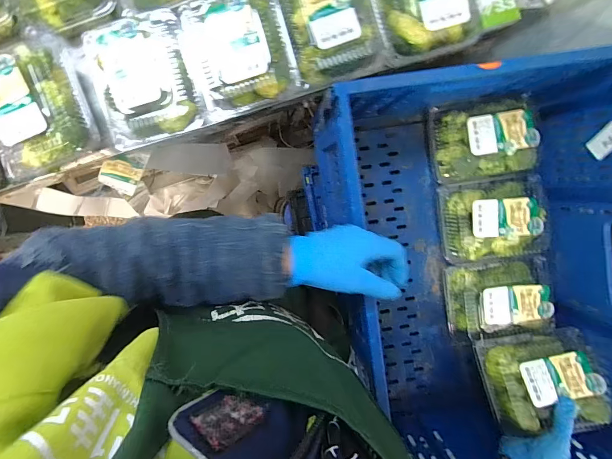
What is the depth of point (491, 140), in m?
0.54
